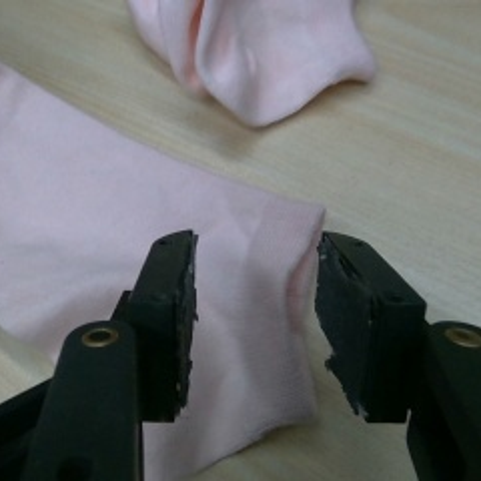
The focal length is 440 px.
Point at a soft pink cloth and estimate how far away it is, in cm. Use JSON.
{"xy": [257, 53], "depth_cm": 15.7}
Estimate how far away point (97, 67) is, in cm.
18.0
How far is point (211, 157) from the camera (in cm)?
15.6
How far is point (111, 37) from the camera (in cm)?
18.6
